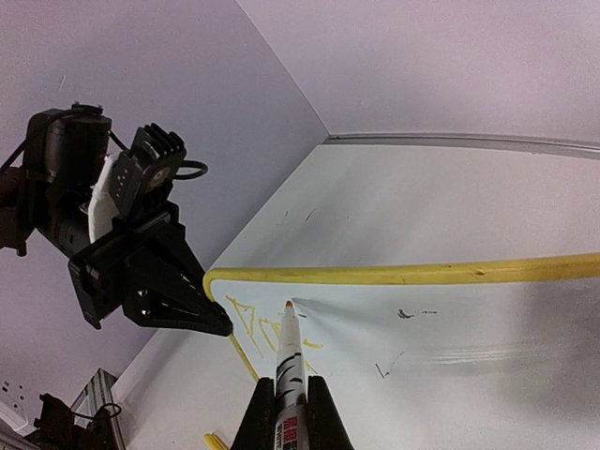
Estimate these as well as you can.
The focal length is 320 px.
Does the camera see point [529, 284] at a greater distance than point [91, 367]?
No

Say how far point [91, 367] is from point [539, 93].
91.2 centimeters

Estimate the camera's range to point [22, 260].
43.2 centimeters

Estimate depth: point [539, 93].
32.7 centimeters

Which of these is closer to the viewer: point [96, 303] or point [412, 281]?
Point [412, 281]

